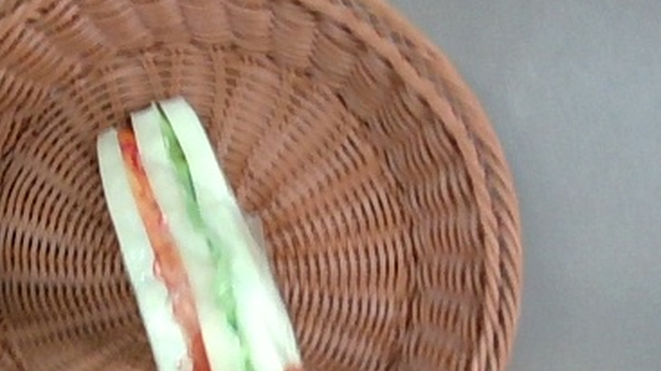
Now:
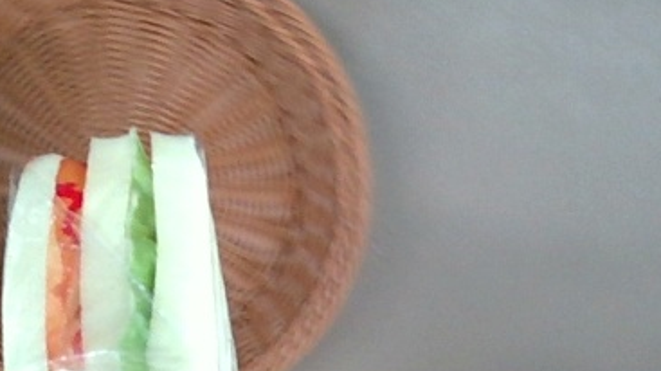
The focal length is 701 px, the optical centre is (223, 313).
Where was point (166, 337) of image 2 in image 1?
moved
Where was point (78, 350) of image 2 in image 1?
moved
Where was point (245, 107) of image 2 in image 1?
[350, 178]
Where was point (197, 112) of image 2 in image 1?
[287, 184]
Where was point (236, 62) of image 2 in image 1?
[341, 122]
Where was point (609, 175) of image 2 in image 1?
out of view
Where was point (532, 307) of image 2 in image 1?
out of view
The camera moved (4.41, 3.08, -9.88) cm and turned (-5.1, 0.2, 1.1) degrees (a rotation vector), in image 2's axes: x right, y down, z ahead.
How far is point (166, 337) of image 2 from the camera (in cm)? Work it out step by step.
Same point in image 1: it moved, so can't triangulate
Depth by eye ≈ 12.8 cm
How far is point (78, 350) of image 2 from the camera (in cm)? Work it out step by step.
Same point in image 1: it moved, so can't triangulate
Depth by eye ≈ 12.6 cm
